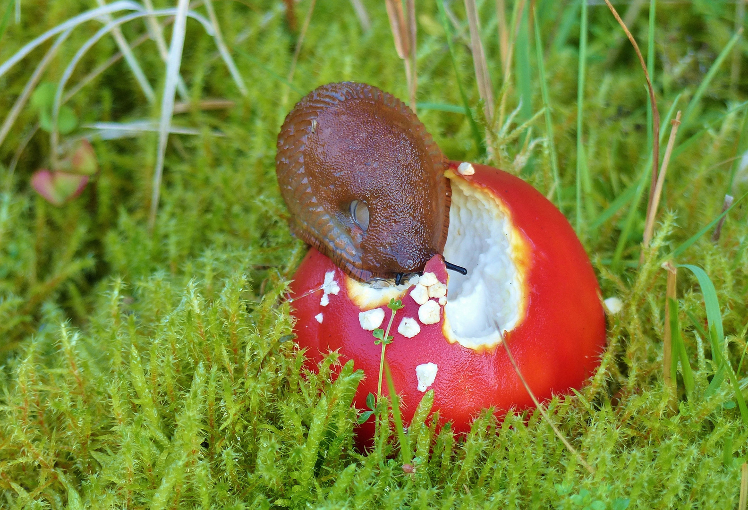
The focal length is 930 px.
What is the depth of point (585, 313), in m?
0.196
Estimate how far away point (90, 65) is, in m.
0.278
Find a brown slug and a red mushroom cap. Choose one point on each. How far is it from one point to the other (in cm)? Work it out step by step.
Brown slug: pixel (363, 181), depth ≈ 18.7 cm
Red mushroom cap: pixel (462, 341), depth ≈ 18.5 cm
Gap in the image plane ≈ 3.7 cm
Depth gap = 18.7 - 18.5 = 0.2 cm
Distance = √(gap in the image plane² + depth gap²) = √(3.7² + 0.2²) = 3.7 cm
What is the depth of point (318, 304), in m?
0.195
